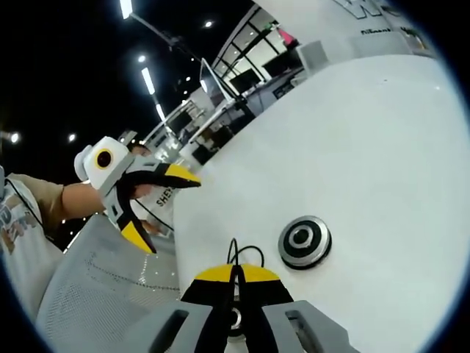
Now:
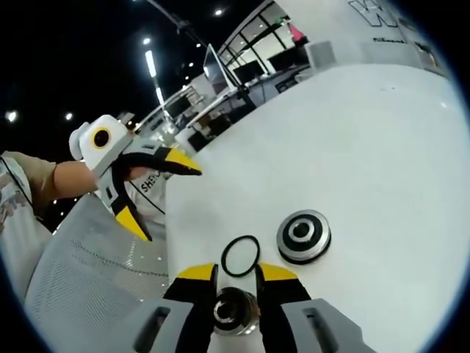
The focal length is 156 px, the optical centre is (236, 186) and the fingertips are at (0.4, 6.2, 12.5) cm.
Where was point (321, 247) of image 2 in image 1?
[322, 252]
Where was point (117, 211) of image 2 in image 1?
[122, 227]
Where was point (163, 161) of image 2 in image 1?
[163, 176]
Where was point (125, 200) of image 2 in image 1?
[130, 216]
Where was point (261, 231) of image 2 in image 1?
[263, 240]
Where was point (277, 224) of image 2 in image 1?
[278, 232]
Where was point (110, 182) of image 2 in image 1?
[115, 200]
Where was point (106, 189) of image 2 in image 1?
[111, 207]
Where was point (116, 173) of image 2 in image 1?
[121, 192]
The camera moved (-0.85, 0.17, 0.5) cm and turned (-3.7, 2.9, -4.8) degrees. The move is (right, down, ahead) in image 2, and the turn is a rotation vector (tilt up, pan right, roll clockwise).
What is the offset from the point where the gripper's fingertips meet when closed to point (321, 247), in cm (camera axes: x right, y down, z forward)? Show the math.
Match in image 1: (322, 252)
Lens distortion: too large to triangulate
Estimated depth ≈ 8.9 cm
Right of the camera ≈ 5.8 cm
Down from the camera ≈ 4.2 cm
From the fingertips = (right, down, depth) − fingertips = (5.8, 4.2, 8.9) − (0.4, 6.2, 12.5) = (5.4, -2.0, -3.6) cm
Would the fingertips close on that exact spot? no
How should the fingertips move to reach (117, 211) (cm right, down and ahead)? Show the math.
Match in image 1: (122, 227)
Lens distortion: too large to triangulate
Estimated depth ≈ 13.1 cm
Right of the camera ≈ -13.0 cm
Down from the camera ≈ 2.7 cm
From the fingertips = (right, down, depth) − fingertips = (-13.0, 2.7, 13.1) − (0.4, 6.2, 12.5) = (-13.4, -3.5, 0.6) cm
Would the fingertips close on that exact spot? no
